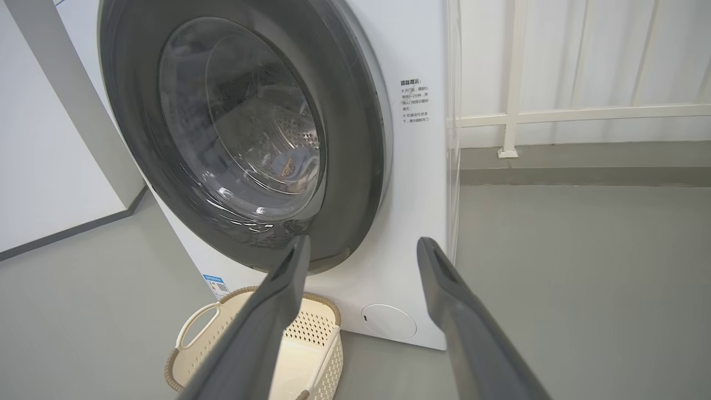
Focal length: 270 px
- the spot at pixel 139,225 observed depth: 130 cm
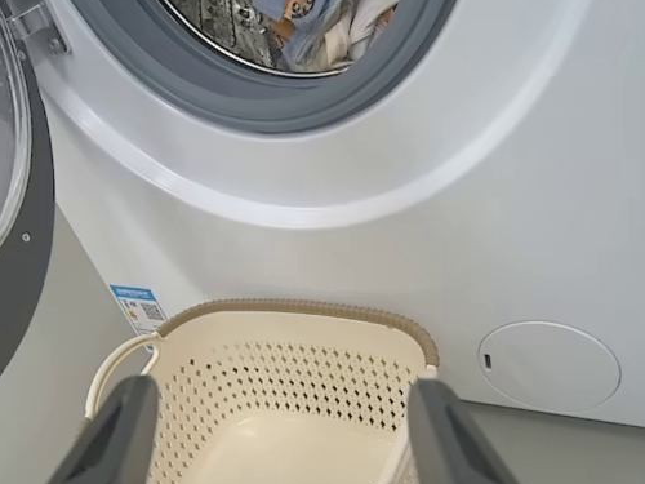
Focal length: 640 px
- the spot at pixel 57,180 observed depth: 61 cm
